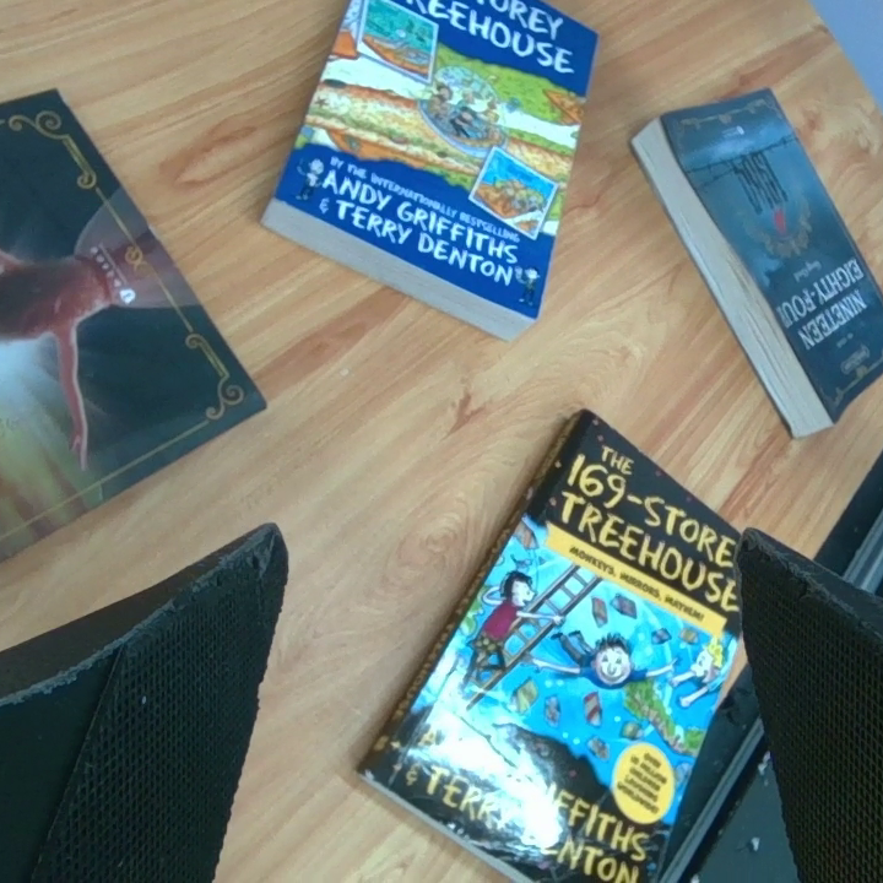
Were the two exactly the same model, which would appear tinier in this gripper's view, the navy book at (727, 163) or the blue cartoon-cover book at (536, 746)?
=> The navy book.
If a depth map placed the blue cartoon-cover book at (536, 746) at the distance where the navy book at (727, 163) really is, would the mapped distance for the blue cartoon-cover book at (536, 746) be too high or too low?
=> Too high.
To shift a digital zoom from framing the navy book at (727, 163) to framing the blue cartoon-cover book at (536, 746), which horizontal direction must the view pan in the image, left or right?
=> Left.
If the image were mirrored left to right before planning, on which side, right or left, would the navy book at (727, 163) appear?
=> Left.
